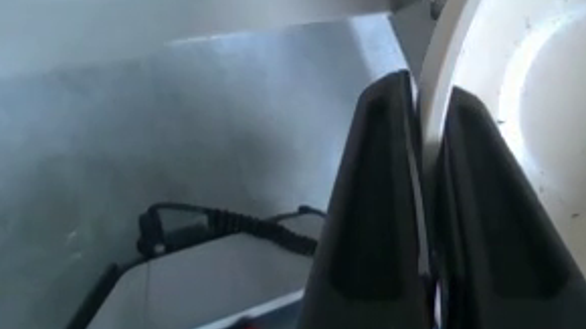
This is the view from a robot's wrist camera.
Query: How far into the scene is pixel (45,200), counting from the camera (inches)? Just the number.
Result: 35.1
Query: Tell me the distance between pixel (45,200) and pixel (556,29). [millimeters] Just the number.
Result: 842
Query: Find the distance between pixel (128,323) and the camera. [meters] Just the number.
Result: 0.703
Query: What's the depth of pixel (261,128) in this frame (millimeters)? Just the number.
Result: 1012
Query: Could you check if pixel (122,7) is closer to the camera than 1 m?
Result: Yep
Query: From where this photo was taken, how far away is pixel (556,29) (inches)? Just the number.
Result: 5.4
